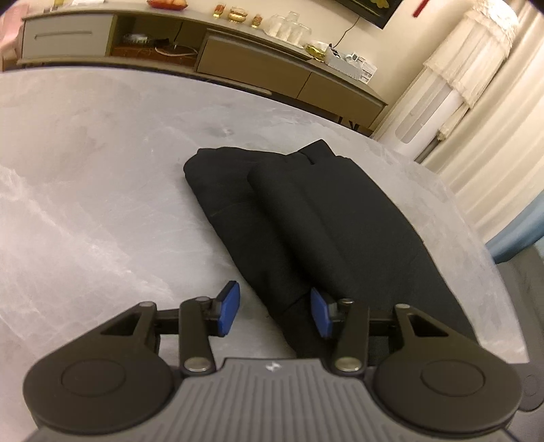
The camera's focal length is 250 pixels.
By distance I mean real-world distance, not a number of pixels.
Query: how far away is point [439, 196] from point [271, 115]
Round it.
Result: 46 cm
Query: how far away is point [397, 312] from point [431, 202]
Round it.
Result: 50 cm
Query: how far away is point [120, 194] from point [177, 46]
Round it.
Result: 149 cm
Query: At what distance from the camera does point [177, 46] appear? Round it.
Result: 112 cm
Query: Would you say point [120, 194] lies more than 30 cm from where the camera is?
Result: no
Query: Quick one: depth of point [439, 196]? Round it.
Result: 53 cm
